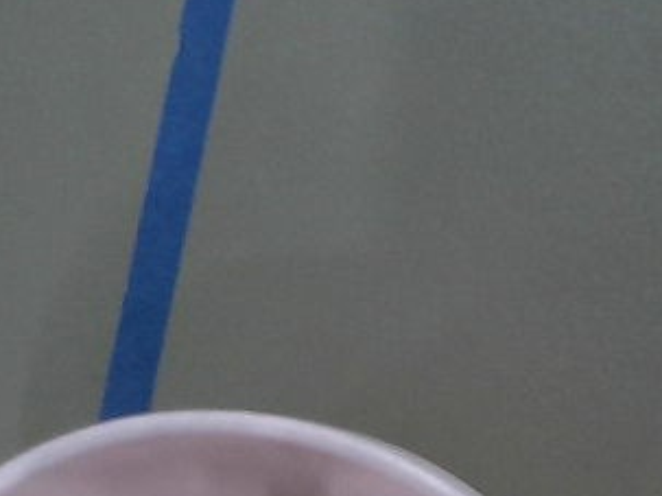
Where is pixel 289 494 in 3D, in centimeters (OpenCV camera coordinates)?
(-0.7, 4.2, 17.1)

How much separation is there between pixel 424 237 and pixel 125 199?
0.060 meters

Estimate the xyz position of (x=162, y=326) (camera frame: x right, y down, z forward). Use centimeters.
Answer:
(-3.2, 1.5, 19.9)

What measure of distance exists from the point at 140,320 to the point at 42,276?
0.022m

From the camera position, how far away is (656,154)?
173mm

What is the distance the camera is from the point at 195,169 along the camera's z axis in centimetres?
19.7

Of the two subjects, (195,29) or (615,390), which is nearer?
(615,390)

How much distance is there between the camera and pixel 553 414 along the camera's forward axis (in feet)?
0.581

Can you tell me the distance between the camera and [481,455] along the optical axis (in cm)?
18.1

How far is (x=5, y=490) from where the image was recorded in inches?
6.15

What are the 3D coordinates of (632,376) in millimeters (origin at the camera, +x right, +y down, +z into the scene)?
(53, 23, 173)

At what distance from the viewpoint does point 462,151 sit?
18.3 centimetres

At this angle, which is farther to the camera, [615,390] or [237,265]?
[237,265]

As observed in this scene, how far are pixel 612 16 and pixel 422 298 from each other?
0.199 feet

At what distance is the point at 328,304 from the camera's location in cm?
18.9

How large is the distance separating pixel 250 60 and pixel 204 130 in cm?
1.6

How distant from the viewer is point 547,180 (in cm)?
17.8

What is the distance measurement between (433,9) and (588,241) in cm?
5.1

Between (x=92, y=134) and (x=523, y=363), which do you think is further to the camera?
(x=92, y=134)

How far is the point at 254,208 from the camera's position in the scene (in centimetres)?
19.4

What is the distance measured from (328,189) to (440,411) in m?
0.046
